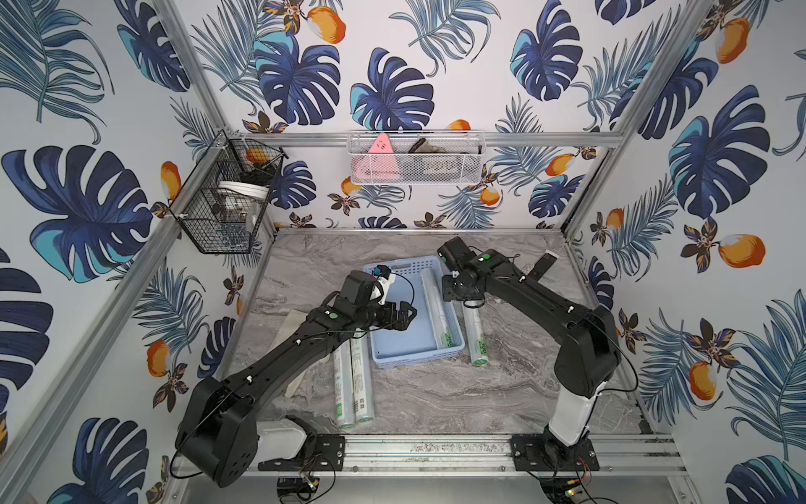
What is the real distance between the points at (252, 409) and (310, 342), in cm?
13.9
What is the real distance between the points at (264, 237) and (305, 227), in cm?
16.5
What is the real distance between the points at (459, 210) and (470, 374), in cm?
62.1
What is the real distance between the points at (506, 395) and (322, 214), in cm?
90.9
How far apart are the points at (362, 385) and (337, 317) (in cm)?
30.6
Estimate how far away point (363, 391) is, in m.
0.812
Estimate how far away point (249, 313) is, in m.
1.028
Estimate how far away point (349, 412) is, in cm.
78.8
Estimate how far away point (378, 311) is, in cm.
71.6
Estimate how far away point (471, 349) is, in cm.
89.8
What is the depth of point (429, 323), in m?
0.964
